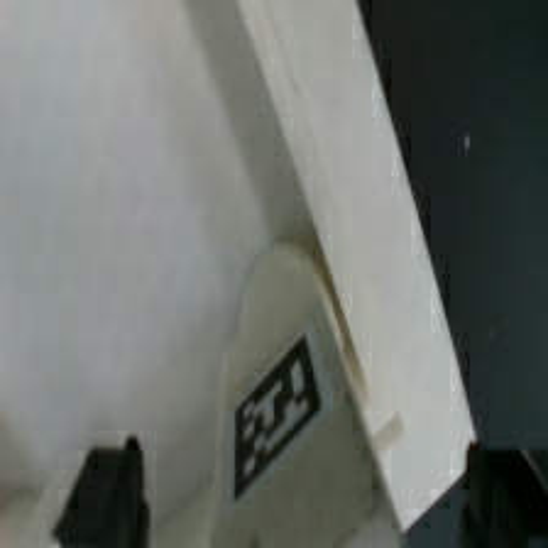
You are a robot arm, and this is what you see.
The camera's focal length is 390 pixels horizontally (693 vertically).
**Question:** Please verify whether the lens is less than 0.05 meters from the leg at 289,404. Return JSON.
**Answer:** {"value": false}

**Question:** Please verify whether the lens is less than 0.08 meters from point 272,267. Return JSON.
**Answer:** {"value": false}

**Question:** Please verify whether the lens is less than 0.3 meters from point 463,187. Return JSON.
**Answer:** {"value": true}

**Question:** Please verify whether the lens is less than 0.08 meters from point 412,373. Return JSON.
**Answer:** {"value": false}

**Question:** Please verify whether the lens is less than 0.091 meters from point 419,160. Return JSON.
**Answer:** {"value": false}

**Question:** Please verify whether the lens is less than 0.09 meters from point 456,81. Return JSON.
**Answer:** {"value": false}

